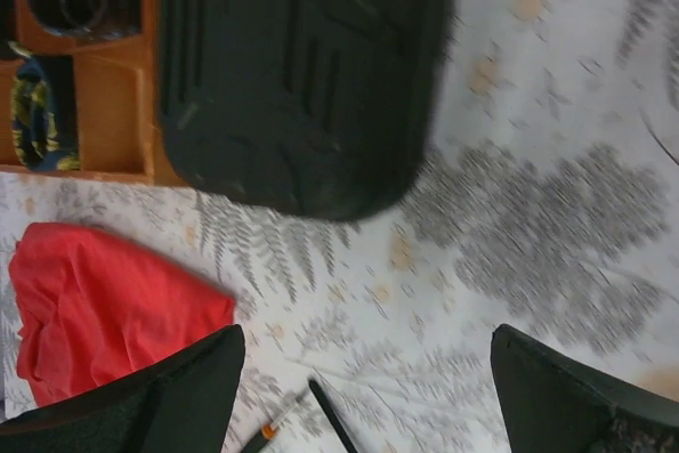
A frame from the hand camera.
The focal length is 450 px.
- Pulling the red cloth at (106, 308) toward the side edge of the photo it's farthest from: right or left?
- right
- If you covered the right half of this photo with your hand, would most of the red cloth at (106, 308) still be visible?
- yes
